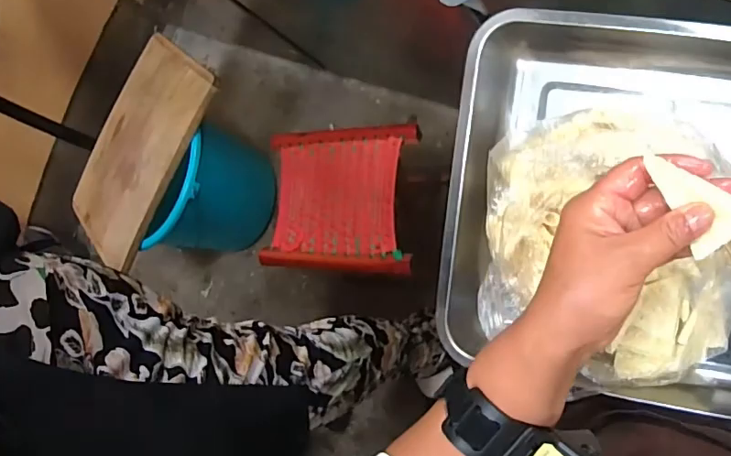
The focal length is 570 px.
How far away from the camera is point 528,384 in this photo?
0.295 meters

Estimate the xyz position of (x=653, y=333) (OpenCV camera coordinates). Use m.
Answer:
(0.213, 0.085, 0.382)

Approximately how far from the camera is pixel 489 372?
310 mm

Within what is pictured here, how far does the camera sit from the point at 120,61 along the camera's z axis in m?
1.724

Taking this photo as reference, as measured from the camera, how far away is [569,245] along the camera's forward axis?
11.38 inches

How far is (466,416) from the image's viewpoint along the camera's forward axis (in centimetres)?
31.1

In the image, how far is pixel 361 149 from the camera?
3.143ft

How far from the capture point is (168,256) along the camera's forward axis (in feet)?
5.712

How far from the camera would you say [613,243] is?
0.879ft

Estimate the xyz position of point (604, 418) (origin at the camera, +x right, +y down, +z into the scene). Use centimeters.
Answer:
(16.2, 14.1, 36.4)

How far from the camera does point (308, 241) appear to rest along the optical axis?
3.274 ft

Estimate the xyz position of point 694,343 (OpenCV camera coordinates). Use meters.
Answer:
(0.236, 0.092, 0.359)
